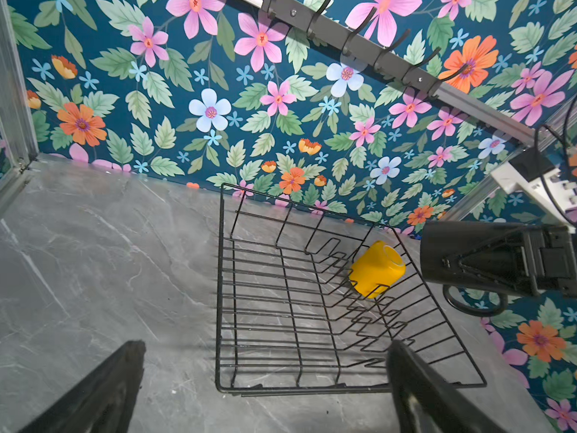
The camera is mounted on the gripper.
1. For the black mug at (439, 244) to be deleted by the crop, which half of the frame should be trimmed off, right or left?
right
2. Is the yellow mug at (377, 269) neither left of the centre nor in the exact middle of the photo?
yes
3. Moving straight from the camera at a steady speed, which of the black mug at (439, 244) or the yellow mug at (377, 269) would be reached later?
the yellow mug
